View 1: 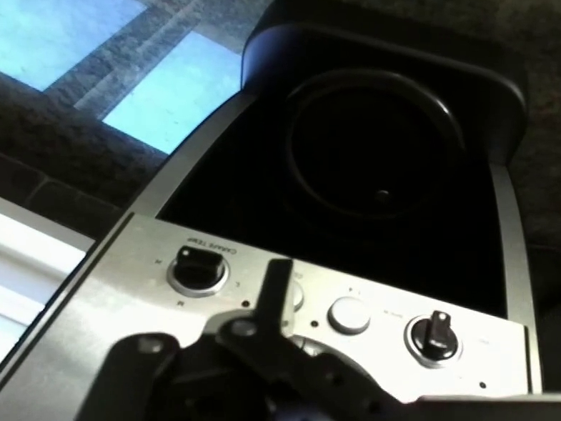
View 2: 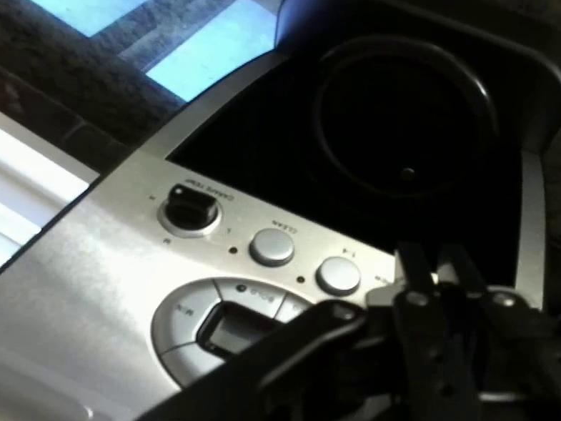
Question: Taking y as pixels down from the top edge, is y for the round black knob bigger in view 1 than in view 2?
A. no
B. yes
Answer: B

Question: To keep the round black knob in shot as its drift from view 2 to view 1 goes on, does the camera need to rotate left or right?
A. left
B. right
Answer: B

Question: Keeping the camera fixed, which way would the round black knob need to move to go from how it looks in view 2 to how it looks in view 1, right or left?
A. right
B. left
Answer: A

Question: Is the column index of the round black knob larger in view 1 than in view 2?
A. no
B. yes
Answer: B

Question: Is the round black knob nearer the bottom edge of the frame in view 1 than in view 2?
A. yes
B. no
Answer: A

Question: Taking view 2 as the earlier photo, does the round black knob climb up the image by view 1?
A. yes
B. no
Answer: B

